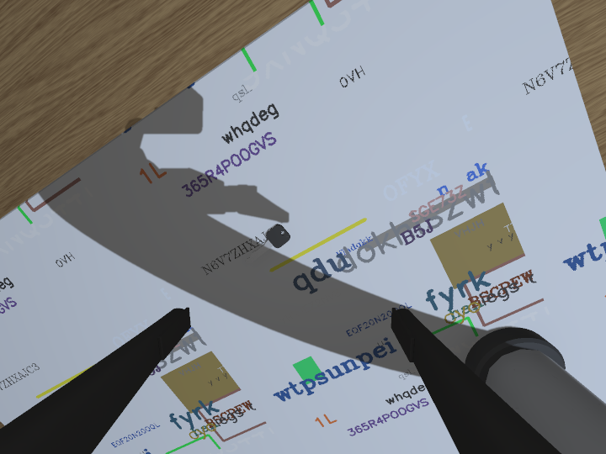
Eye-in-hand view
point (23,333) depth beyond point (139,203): 4.1 cm
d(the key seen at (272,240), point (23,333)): 30.6 cm
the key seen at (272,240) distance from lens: 25.9 cm
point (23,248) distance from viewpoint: 27.2 cm
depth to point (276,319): 28.3 cm
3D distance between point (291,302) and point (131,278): 16.9 cm
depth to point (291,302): 27.8 cm
